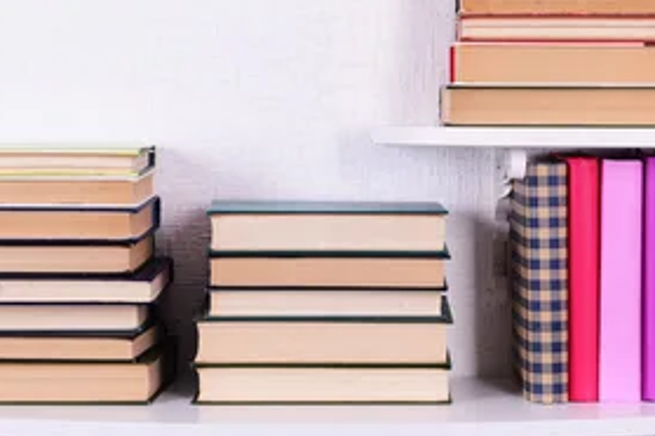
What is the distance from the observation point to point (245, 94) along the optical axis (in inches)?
54.9

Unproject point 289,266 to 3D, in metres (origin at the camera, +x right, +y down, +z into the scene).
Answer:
(-0.03, 0.04, 1.25)

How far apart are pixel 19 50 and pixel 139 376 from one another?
0.38 m

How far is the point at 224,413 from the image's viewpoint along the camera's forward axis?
4.07 ft

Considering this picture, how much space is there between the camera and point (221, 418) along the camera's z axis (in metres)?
1.23

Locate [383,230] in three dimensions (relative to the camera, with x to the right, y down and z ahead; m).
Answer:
(0.05, 0.01, 1.25)

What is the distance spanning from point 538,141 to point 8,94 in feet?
1.84

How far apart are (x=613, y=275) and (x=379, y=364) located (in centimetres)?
24

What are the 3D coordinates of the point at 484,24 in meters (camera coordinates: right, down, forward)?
(0.15, -0.18, 1.24)

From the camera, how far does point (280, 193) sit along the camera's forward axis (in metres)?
1.40

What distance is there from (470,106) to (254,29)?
0.90 ft

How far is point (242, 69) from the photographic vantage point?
1394mm

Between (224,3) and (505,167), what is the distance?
338 mm

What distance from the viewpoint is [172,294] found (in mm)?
1404

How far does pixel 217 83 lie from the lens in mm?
1395

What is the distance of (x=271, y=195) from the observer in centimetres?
140

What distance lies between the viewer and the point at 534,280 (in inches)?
49.2

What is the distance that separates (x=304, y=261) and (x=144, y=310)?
162 millimetres
